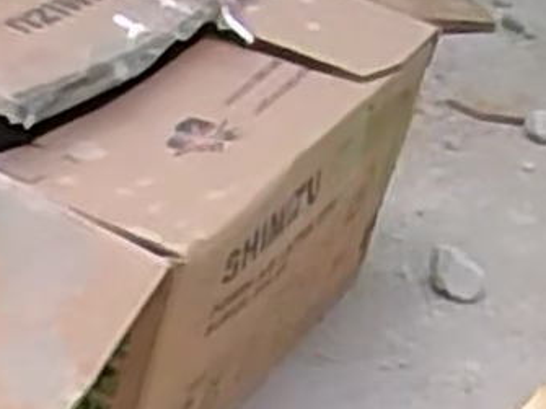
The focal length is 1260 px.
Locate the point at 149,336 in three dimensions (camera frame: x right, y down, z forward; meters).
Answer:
(-0.068, 0.073, 0.691)

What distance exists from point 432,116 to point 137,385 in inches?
30.03

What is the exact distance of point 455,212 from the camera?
1238mm

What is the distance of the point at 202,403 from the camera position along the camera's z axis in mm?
805

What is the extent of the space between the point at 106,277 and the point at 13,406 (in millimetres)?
81

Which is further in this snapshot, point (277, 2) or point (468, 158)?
point (468, 158)

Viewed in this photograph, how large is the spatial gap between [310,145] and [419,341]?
28.8 cm

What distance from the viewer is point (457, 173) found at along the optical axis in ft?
4.286

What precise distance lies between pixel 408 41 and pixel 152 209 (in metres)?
0.314

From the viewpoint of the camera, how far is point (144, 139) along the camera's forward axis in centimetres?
79.0

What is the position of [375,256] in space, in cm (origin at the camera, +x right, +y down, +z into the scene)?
(9.1, 4.6, 112.0)

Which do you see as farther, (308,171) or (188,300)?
(308,171)

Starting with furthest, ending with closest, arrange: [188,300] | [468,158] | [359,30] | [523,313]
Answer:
[468,158], [523,313], [359,30], [188,300]

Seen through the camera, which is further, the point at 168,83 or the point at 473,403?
the point at 473,403

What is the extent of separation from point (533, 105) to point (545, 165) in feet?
0.439

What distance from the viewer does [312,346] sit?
101.0cm

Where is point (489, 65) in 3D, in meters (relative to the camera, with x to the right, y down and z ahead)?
(0.262, -0.168, 1.550)

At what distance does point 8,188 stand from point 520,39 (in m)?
1.102

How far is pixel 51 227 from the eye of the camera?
66.5 centimetres

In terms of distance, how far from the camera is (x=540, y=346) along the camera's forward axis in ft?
3.442

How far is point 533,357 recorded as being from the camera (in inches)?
40.71

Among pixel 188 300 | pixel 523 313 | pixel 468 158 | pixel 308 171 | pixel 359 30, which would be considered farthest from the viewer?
pixel 468 158

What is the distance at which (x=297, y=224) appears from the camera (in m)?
0.814
